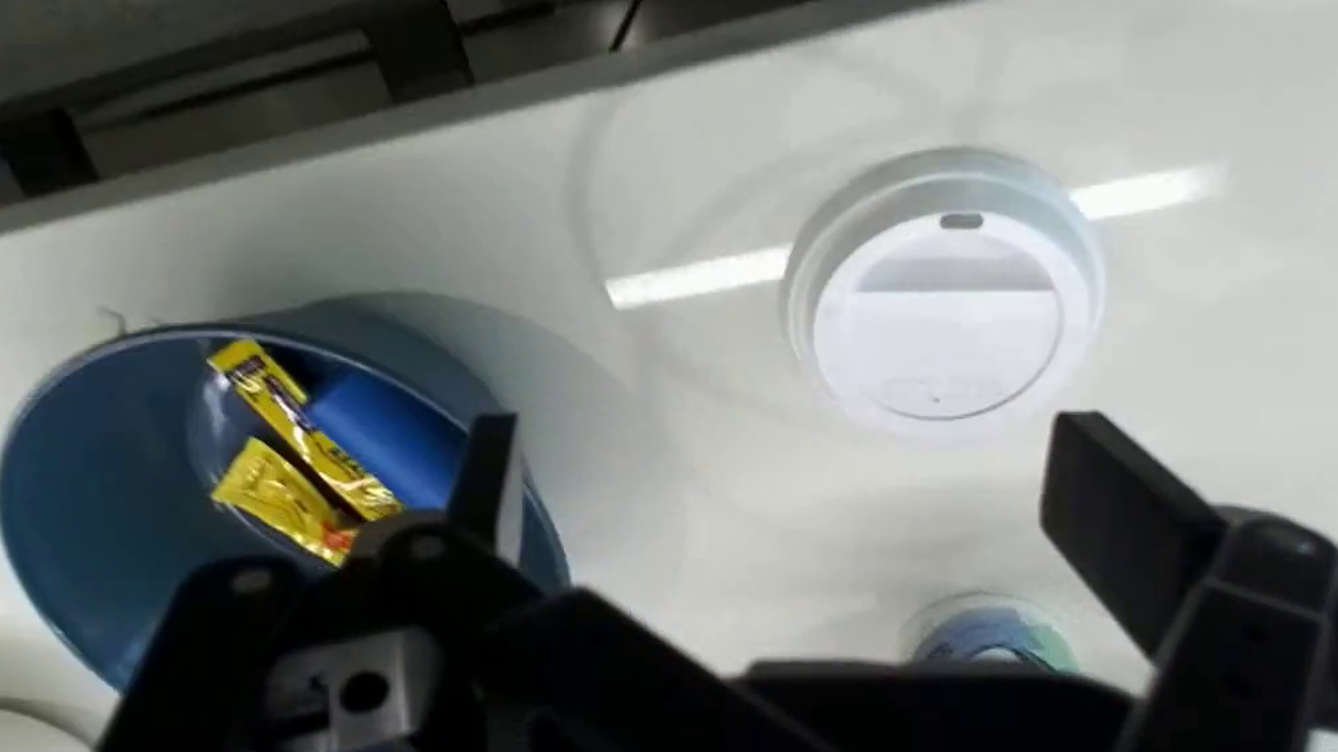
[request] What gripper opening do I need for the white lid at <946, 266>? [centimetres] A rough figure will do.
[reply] 9 cm
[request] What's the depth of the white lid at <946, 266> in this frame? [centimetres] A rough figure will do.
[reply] 28 cm
